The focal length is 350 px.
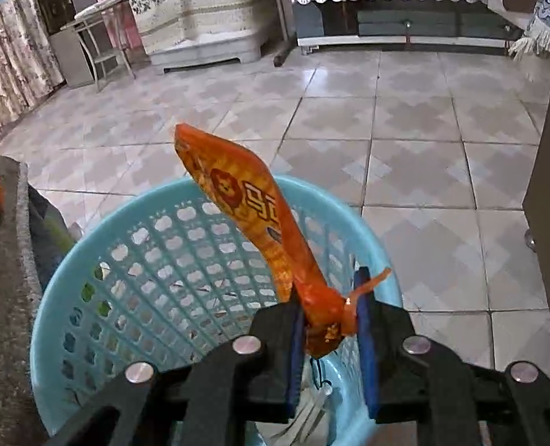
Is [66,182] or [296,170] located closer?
[296,170]

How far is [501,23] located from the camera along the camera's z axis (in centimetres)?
129.5

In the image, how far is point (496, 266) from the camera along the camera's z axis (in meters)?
0.692

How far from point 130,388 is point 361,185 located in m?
0.957

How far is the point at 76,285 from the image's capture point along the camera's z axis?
9.90 inches

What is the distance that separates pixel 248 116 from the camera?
1379 millimetres

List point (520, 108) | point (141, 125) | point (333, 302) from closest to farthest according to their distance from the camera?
point (333, 302)
point (520, 108)
point (141, 125)

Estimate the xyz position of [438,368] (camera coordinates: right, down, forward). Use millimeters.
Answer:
(33, 32, 66)

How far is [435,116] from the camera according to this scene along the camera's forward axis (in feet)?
3.707

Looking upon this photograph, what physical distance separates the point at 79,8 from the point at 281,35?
162.6 cm

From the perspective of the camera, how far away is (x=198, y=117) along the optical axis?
1464 mm

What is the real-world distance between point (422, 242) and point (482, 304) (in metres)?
0.217

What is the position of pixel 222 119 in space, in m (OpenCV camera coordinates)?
(-0.222, -0.418, 1.404)

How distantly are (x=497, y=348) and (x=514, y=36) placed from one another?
1612 millimetres

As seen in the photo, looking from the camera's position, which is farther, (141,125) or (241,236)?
(141,125)

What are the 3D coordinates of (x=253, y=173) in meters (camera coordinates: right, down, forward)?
(-0.009, -0.019, 0.137)

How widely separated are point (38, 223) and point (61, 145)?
5.151 feet

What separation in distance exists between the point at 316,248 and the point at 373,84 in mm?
1306

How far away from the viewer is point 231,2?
1.553m

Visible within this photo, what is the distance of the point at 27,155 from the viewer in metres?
1.735

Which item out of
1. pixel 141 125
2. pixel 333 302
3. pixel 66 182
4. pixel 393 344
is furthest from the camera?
pixel 141 125

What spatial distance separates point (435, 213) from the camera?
83.8cm

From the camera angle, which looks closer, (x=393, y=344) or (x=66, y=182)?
(x=393, y=344)
